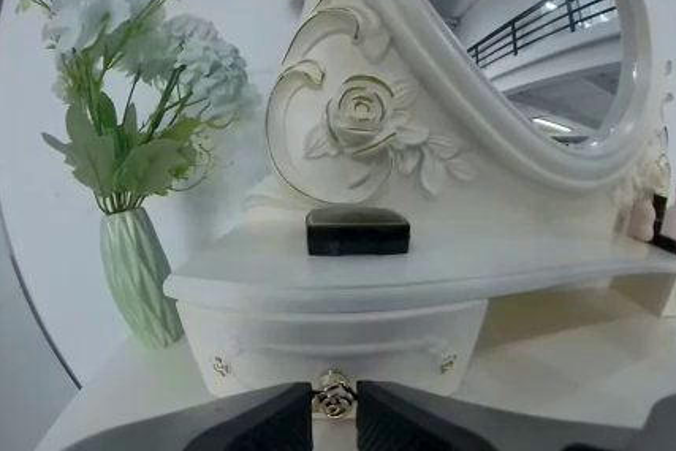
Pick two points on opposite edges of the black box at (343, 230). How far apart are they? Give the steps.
True size: about 6.4 cm
Endpoints: (306, 230), (409, 230)
Size in pixels = 409 - 306 = 103 px
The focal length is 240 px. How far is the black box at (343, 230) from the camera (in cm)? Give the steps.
Distance from the camera = focal length * true size / size in pixels = 240 * 6.4 / 103 = 14.9 cm
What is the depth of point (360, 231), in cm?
14.2
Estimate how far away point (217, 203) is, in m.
0.24
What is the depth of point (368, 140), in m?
0.19
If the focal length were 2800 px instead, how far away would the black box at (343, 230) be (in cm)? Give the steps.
Distance from the camera = focal length * true size / size in pixels = 2800 * 6.4 / 103 = 174.0 cm
